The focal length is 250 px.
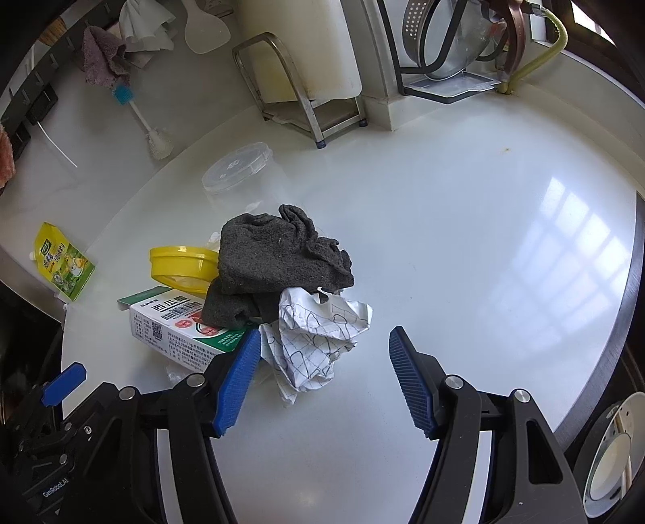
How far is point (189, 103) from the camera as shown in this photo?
1.039ft

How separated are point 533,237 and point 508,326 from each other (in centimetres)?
8.7

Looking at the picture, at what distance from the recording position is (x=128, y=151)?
307 mm

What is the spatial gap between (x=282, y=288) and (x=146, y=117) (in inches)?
17.34

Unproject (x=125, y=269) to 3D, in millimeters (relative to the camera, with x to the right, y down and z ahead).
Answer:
(-317, -8, 302)

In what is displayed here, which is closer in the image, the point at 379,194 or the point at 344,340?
the point at 344,340

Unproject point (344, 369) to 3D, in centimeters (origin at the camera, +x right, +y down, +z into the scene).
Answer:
(1.3, 6.1, 15.1)

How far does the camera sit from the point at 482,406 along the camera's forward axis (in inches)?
2.55

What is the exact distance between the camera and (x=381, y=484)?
0.11 m

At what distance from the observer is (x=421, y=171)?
0.22 metres

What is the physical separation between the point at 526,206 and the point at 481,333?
0.13m

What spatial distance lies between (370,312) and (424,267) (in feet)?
0.27

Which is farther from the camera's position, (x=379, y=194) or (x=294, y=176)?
(x=294, y=176)

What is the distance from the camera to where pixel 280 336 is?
12.6 centimetres

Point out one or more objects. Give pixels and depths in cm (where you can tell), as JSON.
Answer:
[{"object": "metal rack", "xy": [298, 101]}, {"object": "clear plastic tub", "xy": [238, 169]}, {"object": "white cutting board", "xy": [298, 44]}, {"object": "white counter", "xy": [464, 250], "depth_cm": 16.7}, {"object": "yellow lid", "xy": [182, 262], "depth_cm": 14.7}, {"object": "dark grey cloth", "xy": [278, 258], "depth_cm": 12.7}]

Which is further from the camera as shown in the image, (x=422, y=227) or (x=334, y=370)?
(x=422, y=227)

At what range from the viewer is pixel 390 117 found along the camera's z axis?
253 mm

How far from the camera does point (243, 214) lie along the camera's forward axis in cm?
13.1
